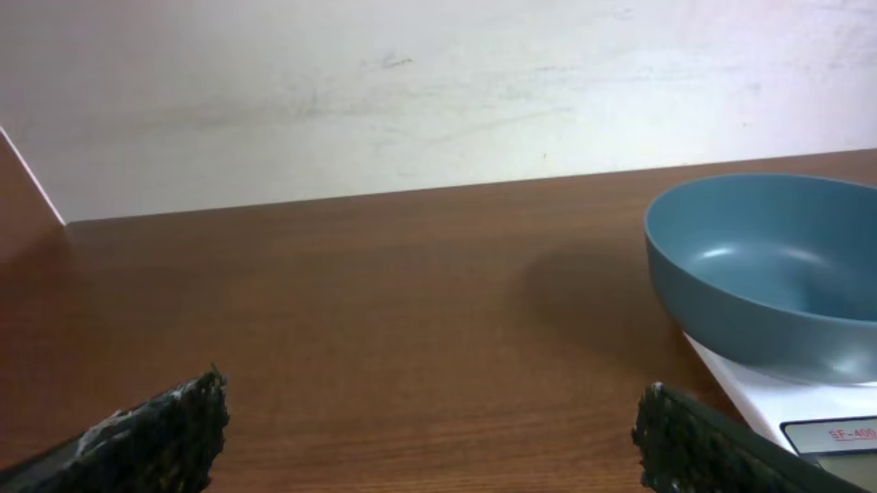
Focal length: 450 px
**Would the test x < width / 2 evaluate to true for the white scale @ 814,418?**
No

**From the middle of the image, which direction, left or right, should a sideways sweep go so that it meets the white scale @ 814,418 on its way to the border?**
Right

